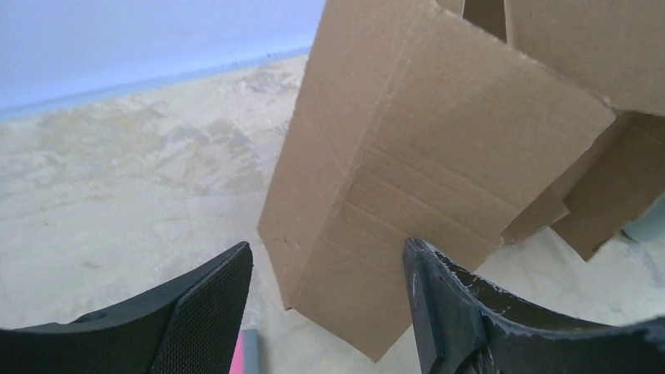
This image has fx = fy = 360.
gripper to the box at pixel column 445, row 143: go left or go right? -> right
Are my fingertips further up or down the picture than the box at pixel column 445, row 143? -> down
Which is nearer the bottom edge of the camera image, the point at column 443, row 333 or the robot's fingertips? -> the point at column 443, row 333
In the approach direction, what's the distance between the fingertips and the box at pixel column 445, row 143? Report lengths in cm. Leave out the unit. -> 1.8
